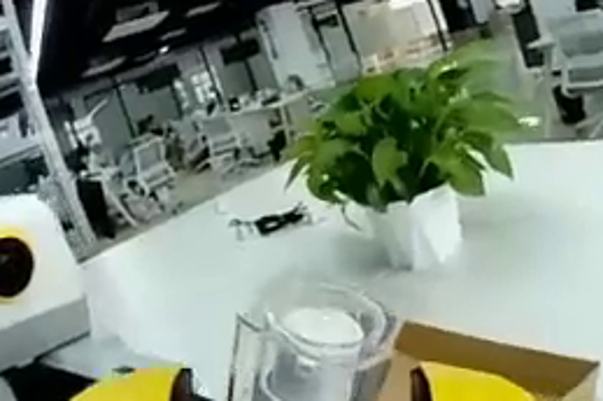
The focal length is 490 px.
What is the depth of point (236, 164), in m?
5.961
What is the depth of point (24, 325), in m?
0.153
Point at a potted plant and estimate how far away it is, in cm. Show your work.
Location: (403, 141)
Opposite edges: (350, 91), (479, 195)
Apparent size = √((479 − 350)² + (195 − 91)²) = 166 px
Physical size ≈ 24.5 cm
Distance = focal length × physical size / apparent size = 490 × 24.5 / 166 = 72.3 cm
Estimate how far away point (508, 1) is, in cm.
524.6
